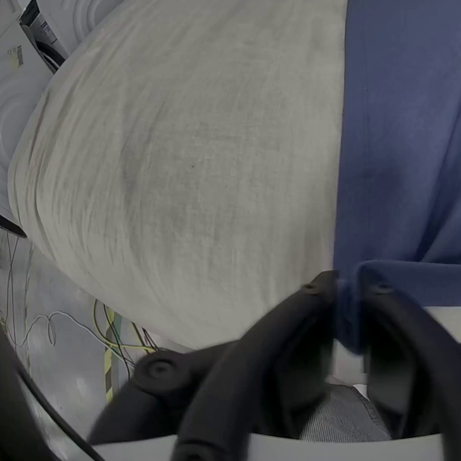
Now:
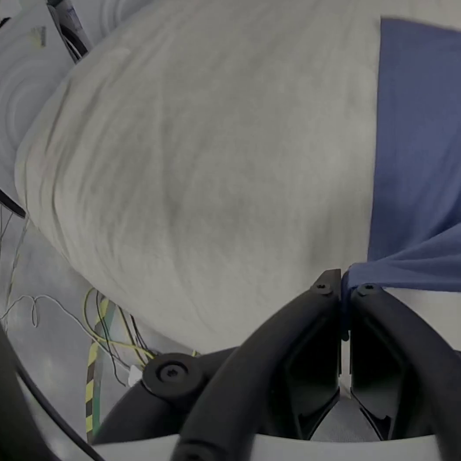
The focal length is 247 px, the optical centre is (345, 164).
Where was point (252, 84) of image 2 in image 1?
[211, 47]
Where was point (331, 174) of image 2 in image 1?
[291, 119]
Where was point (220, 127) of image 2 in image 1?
[177, 94]
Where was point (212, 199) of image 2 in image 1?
[165, 168]
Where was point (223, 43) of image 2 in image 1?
[185, 18]
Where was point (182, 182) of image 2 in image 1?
[139, 157]
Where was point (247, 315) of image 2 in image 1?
[201, 296]
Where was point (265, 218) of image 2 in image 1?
[218, 179]
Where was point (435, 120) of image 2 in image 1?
[414, 52]
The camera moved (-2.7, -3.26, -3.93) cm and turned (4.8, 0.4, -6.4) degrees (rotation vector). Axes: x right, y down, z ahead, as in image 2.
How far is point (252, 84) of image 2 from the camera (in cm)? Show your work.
Same point in image 1: (211, 47)
Lens distortion: too large to triangulate
Depth: about 30.1 cm
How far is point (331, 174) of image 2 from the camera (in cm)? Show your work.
Same point in image 1: (291, 119)
Lens distortion: small
With the camera's turn undone = (291, 119) rotated by (-4.8, -0.4, 6.4) degrees = (294, 134)
Parallax in y = 134 - 174 = -40 px
Pixels from centre = 134 - 164 = -30 px
Depth = (focal length * move down - pixels from centre * move ahead) / parallax = (247 * (-3.26) - (-30) * (-3.93)) / (-40) = (-805.22 - 117.9) / (-40) = -923.12 / (-40) = 23.1 cm
